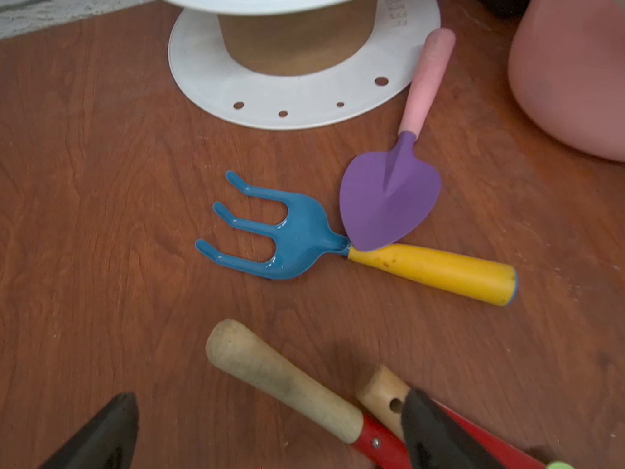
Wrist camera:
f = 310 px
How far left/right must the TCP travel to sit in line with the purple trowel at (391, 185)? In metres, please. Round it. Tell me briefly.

0.09 m to the right, roughly.

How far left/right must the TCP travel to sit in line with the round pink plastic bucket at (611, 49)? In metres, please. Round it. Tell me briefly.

0.20 m to the right, roughly.

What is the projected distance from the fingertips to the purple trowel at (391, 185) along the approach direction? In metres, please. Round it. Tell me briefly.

Around 0.17 m to go.

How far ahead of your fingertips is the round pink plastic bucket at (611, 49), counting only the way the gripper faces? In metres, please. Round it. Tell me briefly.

0.14 m.

